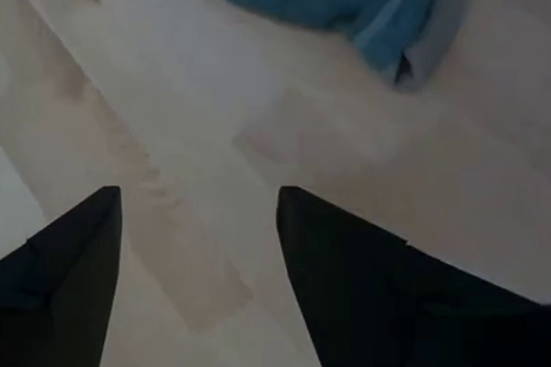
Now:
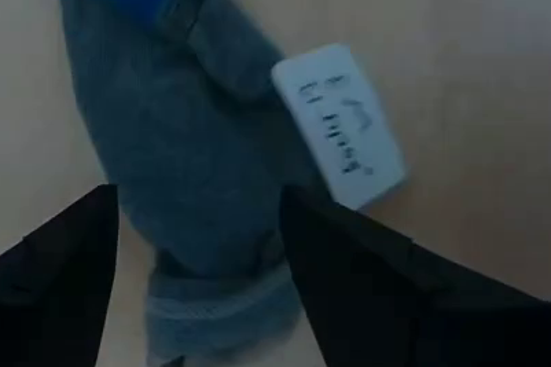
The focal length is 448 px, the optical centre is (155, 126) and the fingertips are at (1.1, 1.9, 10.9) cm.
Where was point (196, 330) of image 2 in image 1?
[389, 27]
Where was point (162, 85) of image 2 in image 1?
out of view
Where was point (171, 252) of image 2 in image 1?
[340, 12]
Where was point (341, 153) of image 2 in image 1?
out of view
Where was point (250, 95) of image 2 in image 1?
out of view
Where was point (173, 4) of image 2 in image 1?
out of view
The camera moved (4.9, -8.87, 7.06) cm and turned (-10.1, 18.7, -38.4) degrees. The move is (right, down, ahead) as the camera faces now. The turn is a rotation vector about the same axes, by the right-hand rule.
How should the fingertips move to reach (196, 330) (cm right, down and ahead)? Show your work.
In image 1: (389, 27)
Lens distortion: small
With the camera's turn undone = (389, 27) rotated by (10.1, -18.7, 38.4) degrees = (270, 73)
Parallax in y = 73 - 330 = -257 px
Pixels from centre = 73 - 126 = -53 px
Depth = (focal length × move down - pixels from centre × move ahead) / parallax = (448 × (-8.87) - (-53) × 7.06) / (-257) = (-3973.76 - (-374.18)) / (-257) = -3599.58 / (-257) = 14.0 cm
Right of the camera = (x - centre x) × depth / focal length = (196 - 155) × 14.0 / 448 = 1.3 cm
Down from the camera = (y - centre y) × depth / focal length = (330 - 126) × 14.0 / 448 = 6.4 cm
Offset = (right, down, depth) - fingertips = (1.3, 6.4, 14.0) - (1.1, 1.9, 10.9) = (0.2, 4.5, 3.1) cm
Would closing now pinch that exact spot? no
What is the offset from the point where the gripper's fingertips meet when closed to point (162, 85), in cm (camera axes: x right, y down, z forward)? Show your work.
In image 1: out of view, so can't triangulate
Estimated depth ≈ 15.2 cm
Right of the camera = (x - centre x) × depth / focal length = (162 - 155) × 15.2 / 448 = 0.2 cm
Down from the camera = (y - centre y) × depth / focal length = (85 - 126) × 15.2 / 448 = -1.4 cm
Offset = (right, down, depth) - fingertips = (0.2, -1.4, 15.2) - (1.1, 1.9, 10.9) = (-0.9, -3.3, 4.3) cm
Would closing now pinch that exact spot? no
